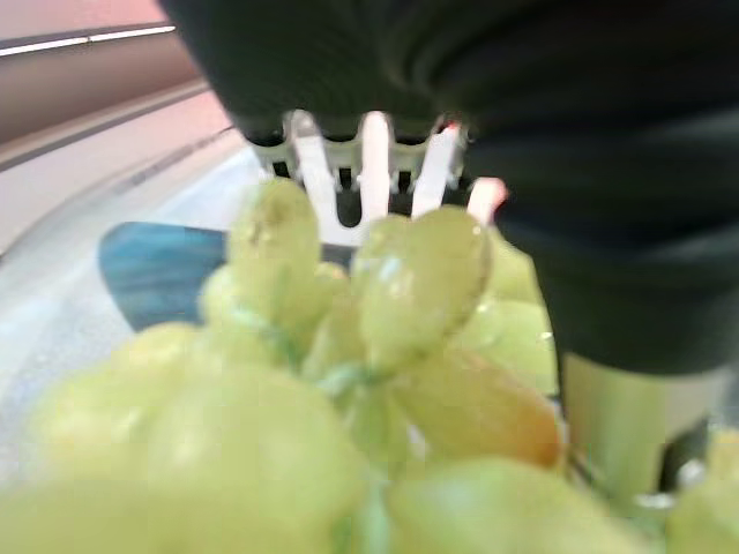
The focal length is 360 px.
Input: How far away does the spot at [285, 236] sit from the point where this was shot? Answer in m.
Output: 0.102
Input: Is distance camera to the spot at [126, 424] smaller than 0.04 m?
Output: No.
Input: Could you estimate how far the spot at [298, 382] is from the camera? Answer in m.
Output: 0.090
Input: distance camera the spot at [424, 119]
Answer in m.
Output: 0.093
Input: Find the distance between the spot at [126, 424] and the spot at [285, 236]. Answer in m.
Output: 0.058
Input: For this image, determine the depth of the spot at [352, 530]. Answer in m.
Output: 0.071
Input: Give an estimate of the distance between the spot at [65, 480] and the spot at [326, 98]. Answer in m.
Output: 0.095
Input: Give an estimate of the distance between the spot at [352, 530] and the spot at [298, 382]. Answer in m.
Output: 0.034
